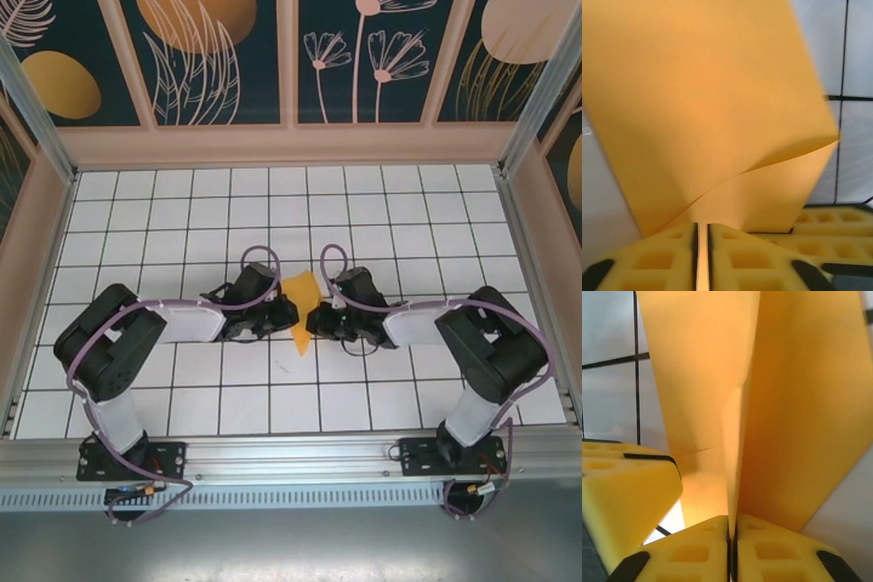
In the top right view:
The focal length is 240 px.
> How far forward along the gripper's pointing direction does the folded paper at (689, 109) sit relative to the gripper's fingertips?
2.4 centimetres
